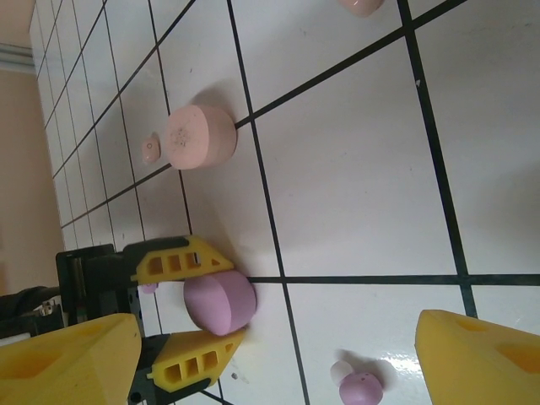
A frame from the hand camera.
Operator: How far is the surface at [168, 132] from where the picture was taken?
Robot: About 22.9 centimeters from the camera.
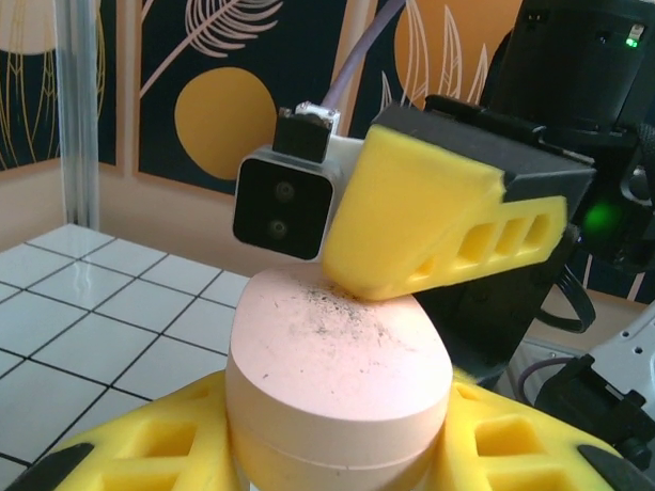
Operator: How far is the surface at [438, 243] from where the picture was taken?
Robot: About 8.3 centimeters from the camera.
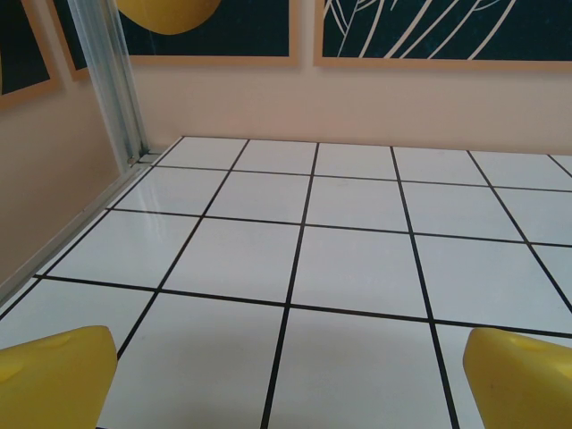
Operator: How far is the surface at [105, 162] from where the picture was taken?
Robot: About 48.2 centimeters from the camera.
